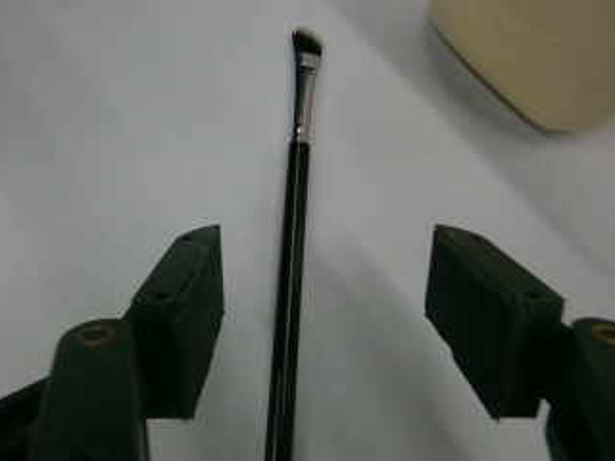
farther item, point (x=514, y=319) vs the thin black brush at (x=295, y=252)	the thin black brush at (x=295, y=252)
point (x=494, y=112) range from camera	15.7 cm
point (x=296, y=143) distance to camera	14.3 cm
